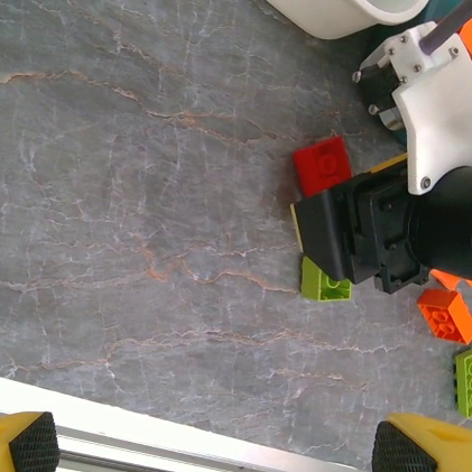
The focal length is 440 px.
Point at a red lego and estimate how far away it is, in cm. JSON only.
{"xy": [322, 165], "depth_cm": 31.0}
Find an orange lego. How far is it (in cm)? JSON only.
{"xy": [447, 315], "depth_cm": 38.3}
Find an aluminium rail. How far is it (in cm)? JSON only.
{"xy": [138, 431], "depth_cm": 28.3}
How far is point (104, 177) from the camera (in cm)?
25.9
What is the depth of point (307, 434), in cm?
35.1
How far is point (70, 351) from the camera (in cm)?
25.8
